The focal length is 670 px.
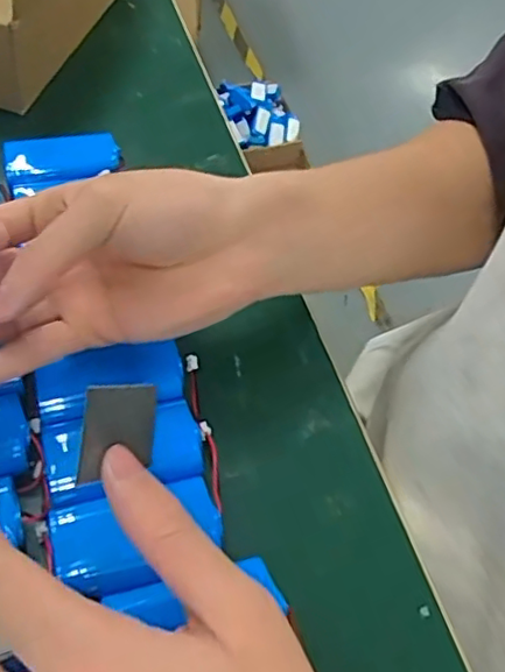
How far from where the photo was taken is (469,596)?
0.325 meters

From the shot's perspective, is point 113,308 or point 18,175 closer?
point 113,308

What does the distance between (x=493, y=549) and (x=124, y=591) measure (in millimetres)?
151

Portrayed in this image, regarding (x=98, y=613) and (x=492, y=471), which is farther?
(x=492, y=471)

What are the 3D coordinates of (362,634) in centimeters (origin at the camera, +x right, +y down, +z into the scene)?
(4.3, 11.7, 30.2)

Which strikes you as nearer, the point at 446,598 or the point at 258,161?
the point at 446,598

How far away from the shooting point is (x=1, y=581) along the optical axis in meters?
0.203

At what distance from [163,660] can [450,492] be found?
6.33 inches

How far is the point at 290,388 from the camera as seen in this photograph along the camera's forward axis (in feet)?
1.163

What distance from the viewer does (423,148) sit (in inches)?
14.67

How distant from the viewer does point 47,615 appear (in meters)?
0.198

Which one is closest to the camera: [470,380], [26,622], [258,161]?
[26,622]

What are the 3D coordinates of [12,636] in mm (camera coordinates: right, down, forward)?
(-66, 80, 195)

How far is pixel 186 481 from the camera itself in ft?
1.006

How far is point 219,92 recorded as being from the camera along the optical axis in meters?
1.383

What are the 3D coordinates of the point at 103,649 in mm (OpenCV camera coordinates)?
(-41, 82, 195)

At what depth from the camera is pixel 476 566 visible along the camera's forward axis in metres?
0.316

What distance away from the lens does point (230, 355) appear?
354 millimetres

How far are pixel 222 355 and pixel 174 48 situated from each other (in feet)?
0.884

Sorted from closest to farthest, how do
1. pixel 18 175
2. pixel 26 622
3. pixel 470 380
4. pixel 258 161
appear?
pixel 26 622, pixel 470 380, pixel 18 175, pixel 258 161

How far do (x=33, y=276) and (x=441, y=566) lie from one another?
8.81 inches

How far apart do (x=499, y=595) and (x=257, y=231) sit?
181mm

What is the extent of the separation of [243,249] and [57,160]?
164 mm
